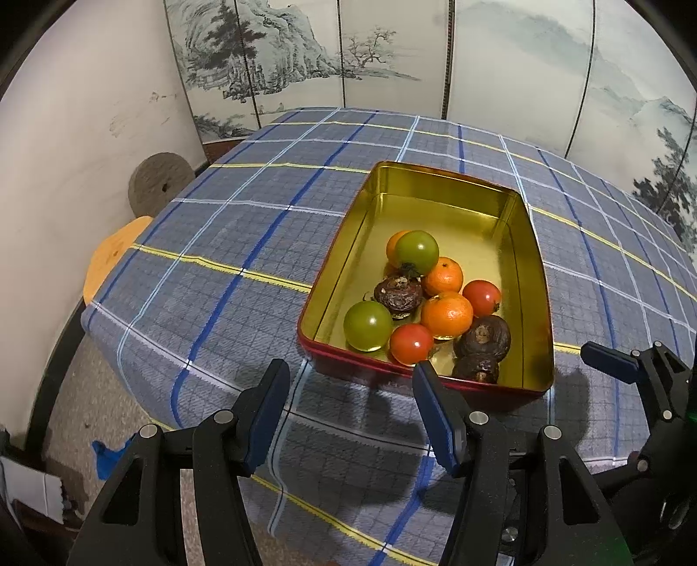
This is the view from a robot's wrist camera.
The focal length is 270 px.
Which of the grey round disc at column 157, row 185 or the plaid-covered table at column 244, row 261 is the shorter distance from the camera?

the plaid-covered table

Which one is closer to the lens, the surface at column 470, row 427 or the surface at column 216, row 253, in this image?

The surface at column 470, row 427 is the nearer one.

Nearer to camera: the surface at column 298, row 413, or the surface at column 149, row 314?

The surface at column 298, row 413 is in front.

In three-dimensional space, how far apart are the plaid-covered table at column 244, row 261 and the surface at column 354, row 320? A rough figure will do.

Approximately 6 inches.

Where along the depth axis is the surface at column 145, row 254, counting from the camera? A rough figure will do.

Maybe 11 inches.

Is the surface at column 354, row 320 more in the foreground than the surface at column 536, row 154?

yes

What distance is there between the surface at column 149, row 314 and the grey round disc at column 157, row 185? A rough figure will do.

The distance is about 55 inches.

